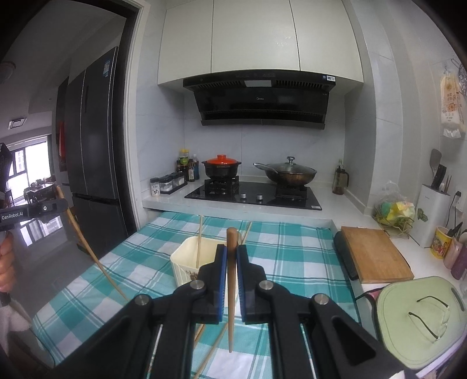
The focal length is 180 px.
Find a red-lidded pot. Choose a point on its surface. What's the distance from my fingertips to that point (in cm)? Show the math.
Where the fingertips would meet: at (231, 251), depth ≈ 12.9 cm
Red-lidded pot: at (221, 167), depth ≈ 102.2 cm
Forward = object depth − fingertip depth = 102.2 − 12.9 = 89.3 cm
Right of the fingertips ≈ -5.3 cm
Down from the fingertips ≈ -23.2 cm
Total distance = √(forward² + right² + down²) = √(89.3² + (-5.3)² + (-23.2)²) = 92.4 cm
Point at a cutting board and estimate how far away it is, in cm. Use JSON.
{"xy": [378, 261], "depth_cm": 37.6}
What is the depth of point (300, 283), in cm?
45.0
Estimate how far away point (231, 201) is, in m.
0.93
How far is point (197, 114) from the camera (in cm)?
127.7
